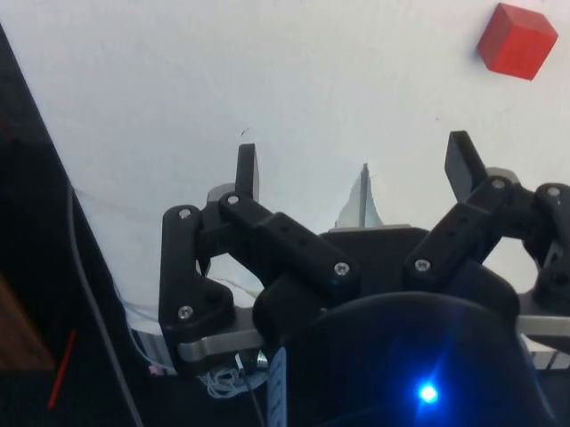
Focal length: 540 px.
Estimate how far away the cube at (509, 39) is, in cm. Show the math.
Physical size: about 6.8 cm
Edge pixels: (485, 27), (546, 57)
Size in pixels = sqrt((546 - 485)^2 + (57 - 27)^2) = 68 px
Depth = focal length * physical size / size in pixels = 540 * 6.8 / 68 = 54.0 cm
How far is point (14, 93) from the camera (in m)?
1.535
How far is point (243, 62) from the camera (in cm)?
58.6
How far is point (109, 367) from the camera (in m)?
1.110
